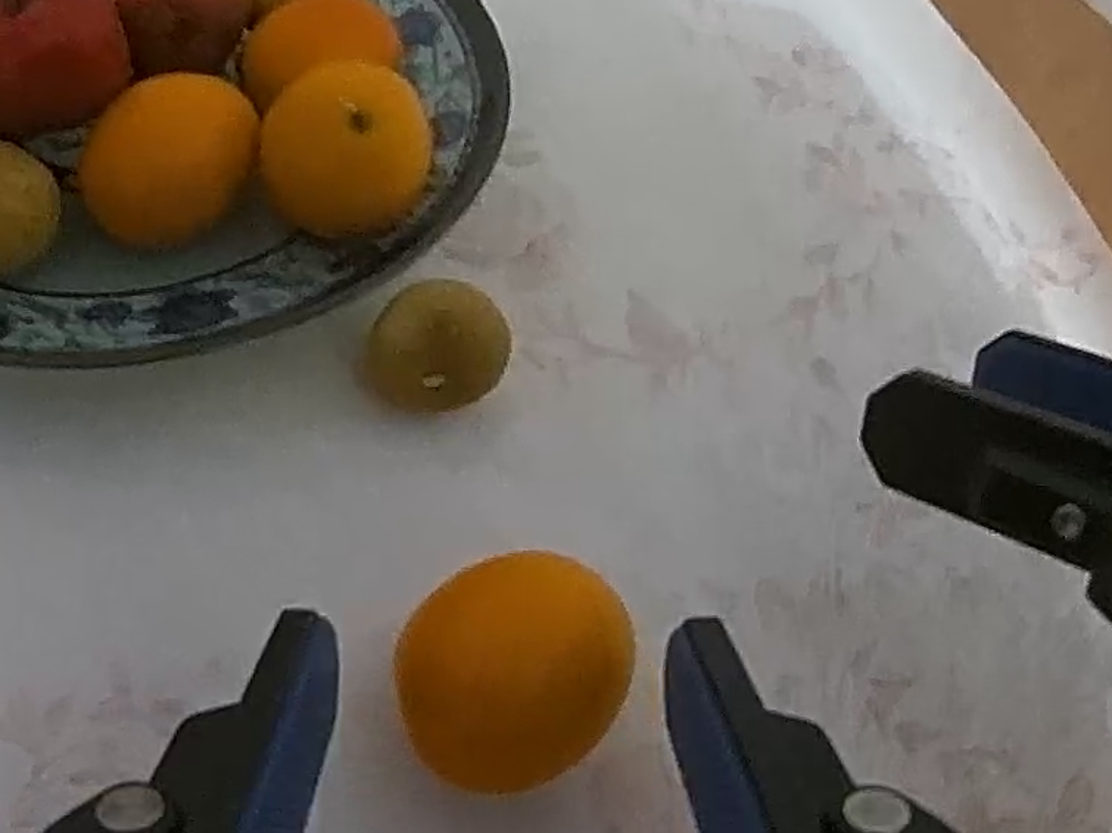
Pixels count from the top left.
Query: what's the camera-frame offset from the blue patterned plate near column 93, row 306 to the orange near column 511, row 664 (left/right, up/down, forward/back)? (in meters) No need to be exact.
Result: Right by 0.08 m, then down by 0.05 m, then back by 0.04 m
Query: Is the orange near column 511, row 664 less broad than 0.02 m?
Result: No
